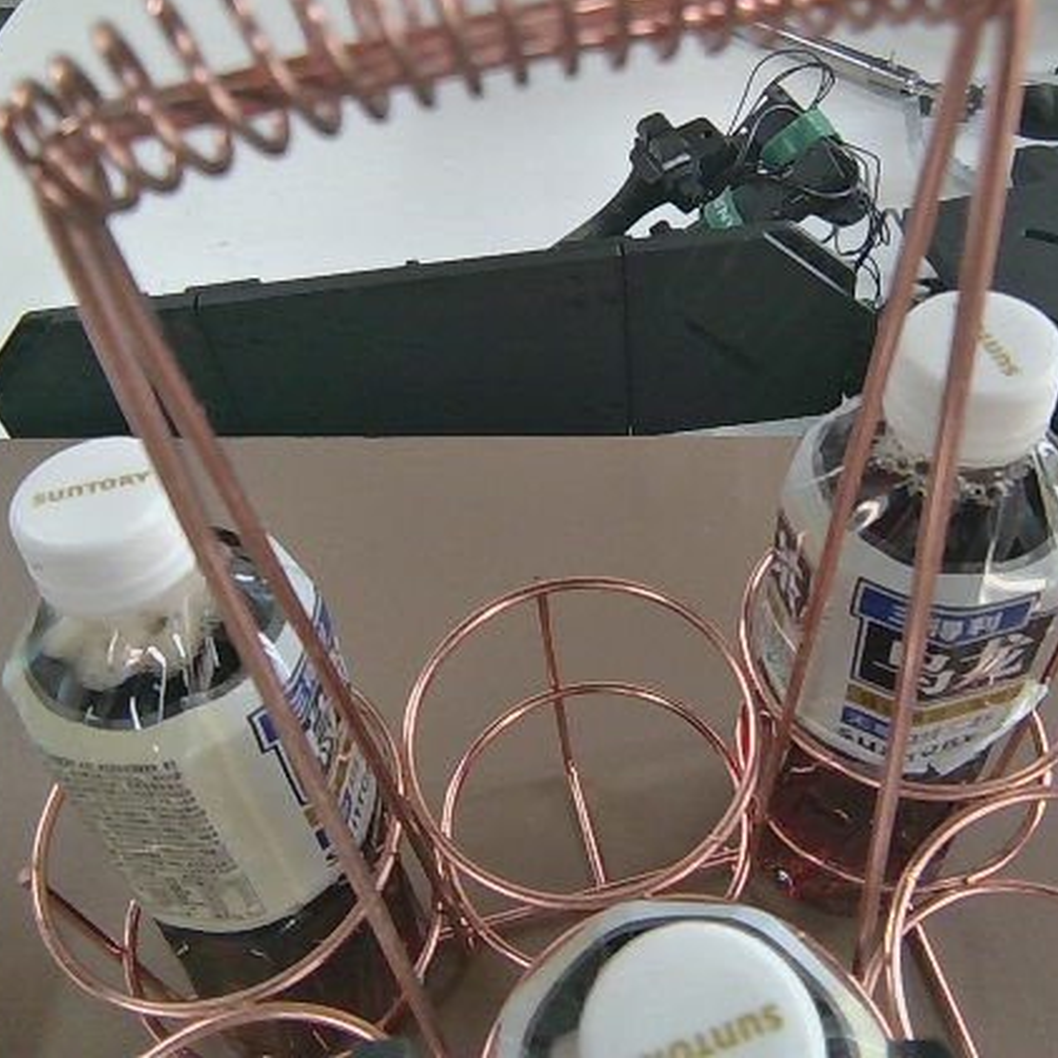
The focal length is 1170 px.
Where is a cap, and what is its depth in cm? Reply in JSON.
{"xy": [104, 545], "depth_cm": 20.0}
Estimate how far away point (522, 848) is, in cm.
37.9
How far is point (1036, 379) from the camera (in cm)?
20.9
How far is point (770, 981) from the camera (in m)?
0.144
